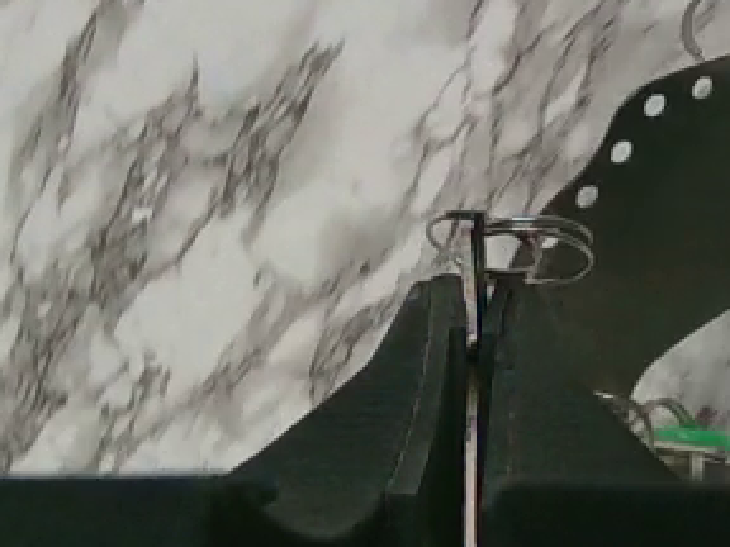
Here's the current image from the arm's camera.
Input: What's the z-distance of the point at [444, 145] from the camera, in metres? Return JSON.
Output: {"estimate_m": 0.312}
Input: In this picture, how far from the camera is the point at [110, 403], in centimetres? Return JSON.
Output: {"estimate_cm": 35.3}
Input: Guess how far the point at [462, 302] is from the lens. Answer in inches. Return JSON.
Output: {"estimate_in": 5.3}
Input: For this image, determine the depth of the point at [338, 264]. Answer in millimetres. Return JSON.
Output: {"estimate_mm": 322}
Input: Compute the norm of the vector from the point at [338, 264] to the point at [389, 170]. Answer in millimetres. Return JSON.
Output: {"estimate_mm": 34}
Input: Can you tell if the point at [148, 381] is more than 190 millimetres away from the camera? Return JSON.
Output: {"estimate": true}
